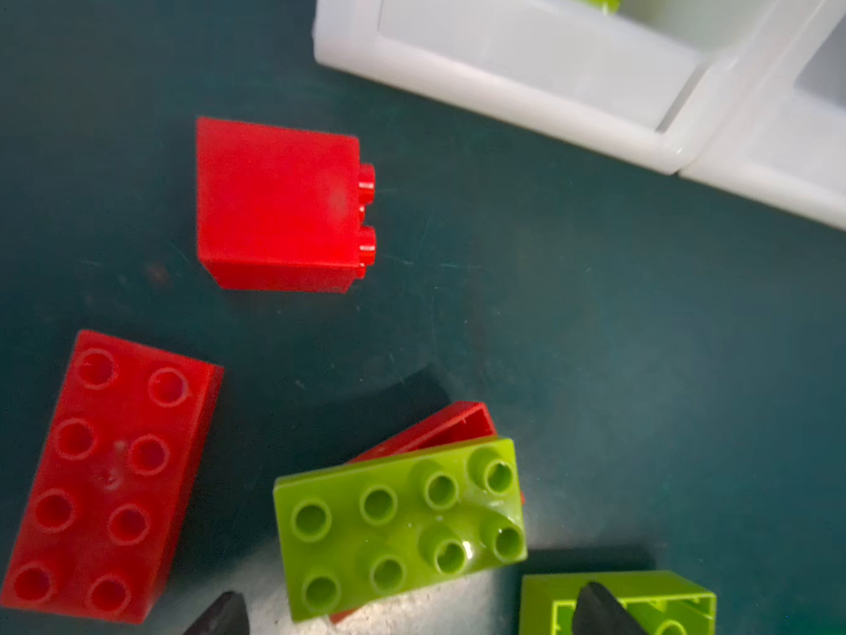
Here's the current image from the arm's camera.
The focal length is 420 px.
- In the horizontal range covered by the green brick at pixel (x=386, y=526) and the red cube at pixel (x=95, y=546), is the red cube at pixel (x=95, y=546) at the left or right end?
= left
- If this image were rotated 180 degrees, on which side of the green brick at pixel (x=386, y=526) would the red cube at pixel (x=95, y=546) be, right or left?
= right
